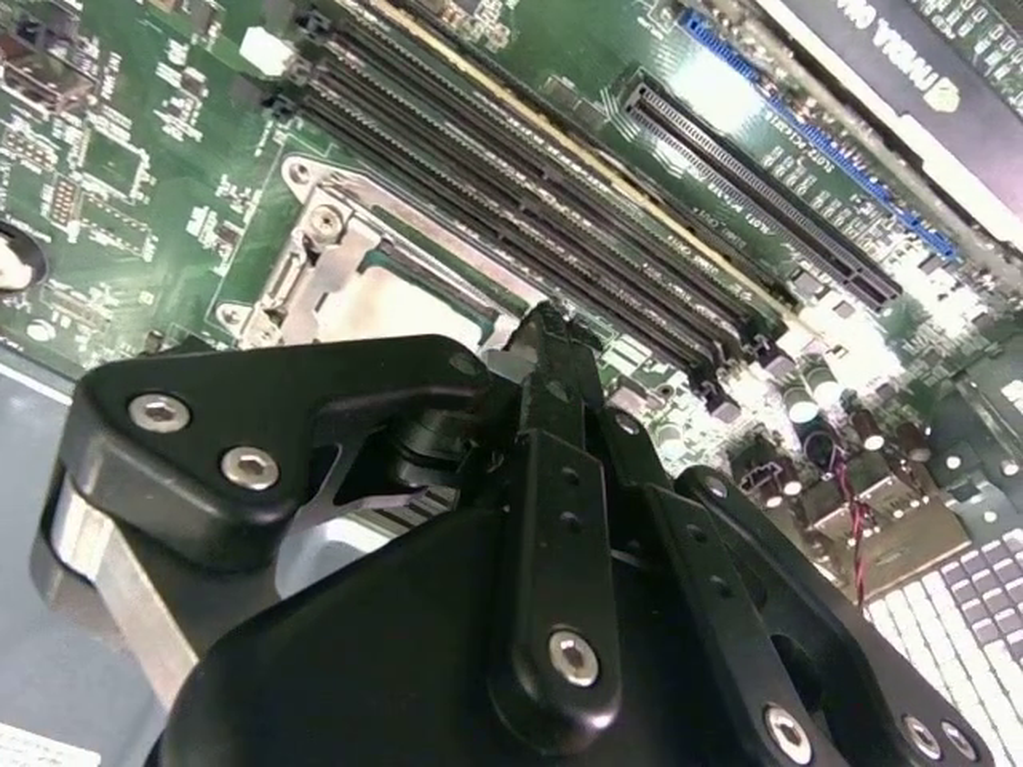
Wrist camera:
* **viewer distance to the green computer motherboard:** 17.2 cm
